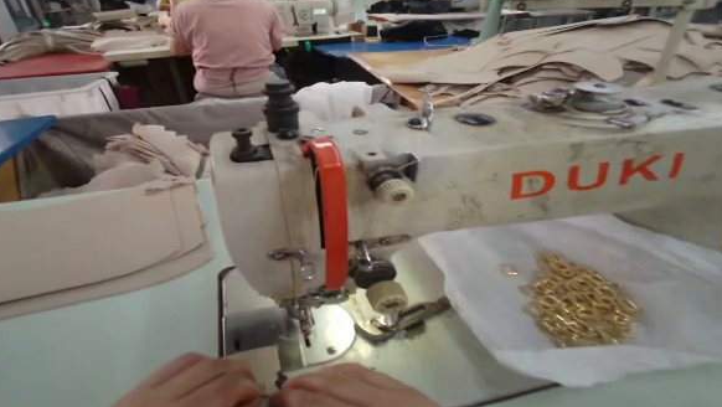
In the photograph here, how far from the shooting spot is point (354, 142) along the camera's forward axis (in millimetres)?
201

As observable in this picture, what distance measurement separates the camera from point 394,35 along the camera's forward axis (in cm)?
179.5

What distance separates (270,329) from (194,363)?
84 millimetres

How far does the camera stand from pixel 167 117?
35.33 inches

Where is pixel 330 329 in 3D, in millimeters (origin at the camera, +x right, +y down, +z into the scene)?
(-25, 124, 342)

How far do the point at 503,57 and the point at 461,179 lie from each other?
0.920 metres

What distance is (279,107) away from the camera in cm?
20.0

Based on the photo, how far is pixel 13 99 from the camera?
41.33 inches

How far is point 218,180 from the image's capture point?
0.182m

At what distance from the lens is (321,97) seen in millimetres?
984

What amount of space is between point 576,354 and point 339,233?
0.226 metres

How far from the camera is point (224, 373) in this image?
0.258 m

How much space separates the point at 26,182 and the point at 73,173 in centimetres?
9.8

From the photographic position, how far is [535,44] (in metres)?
0.926

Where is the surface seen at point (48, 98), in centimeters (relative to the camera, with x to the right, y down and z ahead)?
(-93.3, -40.1, 104.7)

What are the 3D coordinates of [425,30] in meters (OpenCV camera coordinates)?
(0.324, -1.110, 1.804)
